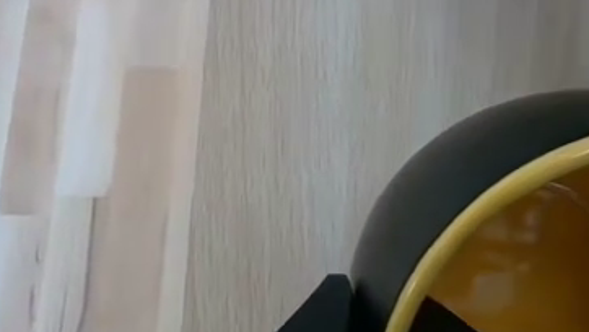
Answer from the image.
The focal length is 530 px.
Input: Distance of the surface at (155, 163) relative to the surface at (212, 20)? A rough figure will do.
Output: approx. 0.17 meters
Input: So how far away from us is the surface at (49, 305) in this picture? A rough figure will do.
Output: approx. 0.36 meters
Input: distance camera the surface at (189, 152)
A rough figure will do.
Output: approx. 0.37 meters
Input: Range to the surface at (212, 20)? A rough figure will do.
Output: approx. 0.22 meters
